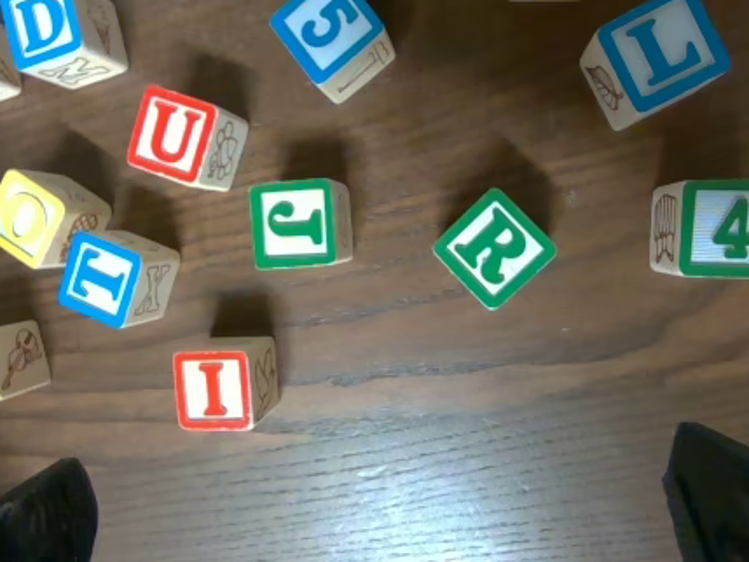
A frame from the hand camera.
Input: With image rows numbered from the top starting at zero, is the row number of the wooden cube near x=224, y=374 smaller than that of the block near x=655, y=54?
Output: no
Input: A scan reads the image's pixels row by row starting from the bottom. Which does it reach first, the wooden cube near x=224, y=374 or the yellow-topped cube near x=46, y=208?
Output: the wooden cube
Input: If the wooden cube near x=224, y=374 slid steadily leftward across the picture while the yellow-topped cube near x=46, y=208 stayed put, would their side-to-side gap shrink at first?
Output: yes
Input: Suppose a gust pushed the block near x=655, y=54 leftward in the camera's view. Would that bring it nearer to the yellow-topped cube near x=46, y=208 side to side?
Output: yes
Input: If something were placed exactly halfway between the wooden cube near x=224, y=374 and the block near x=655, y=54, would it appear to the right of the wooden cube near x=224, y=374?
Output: yes
